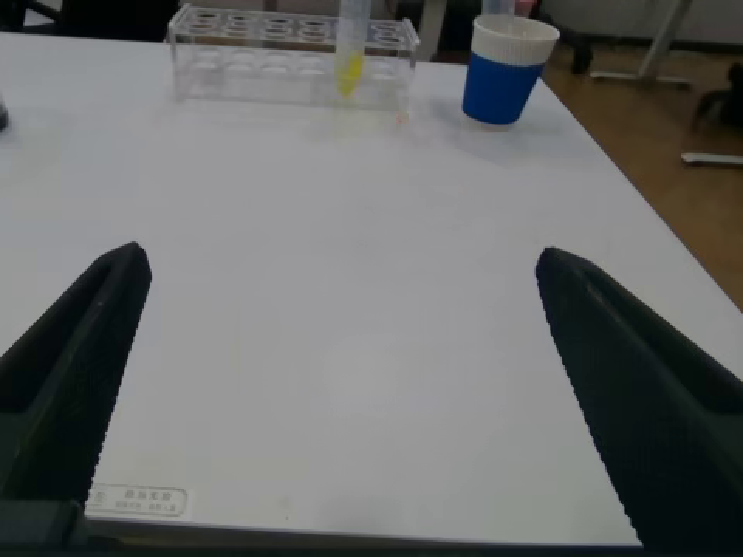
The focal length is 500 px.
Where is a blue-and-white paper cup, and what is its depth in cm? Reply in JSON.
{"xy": [514, 41], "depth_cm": 43.8}
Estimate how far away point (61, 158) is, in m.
0.421
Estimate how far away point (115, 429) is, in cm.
24.2
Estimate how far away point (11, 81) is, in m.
0.527
